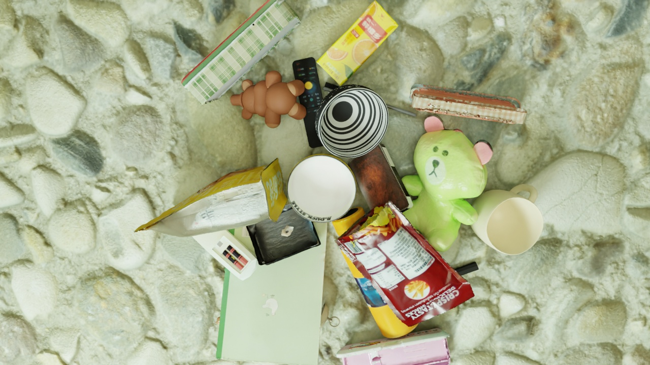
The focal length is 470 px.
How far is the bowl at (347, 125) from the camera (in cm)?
77.3
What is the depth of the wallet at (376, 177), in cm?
78.9
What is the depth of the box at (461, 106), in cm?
76.4
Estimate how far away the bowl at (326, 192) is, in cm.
80.5
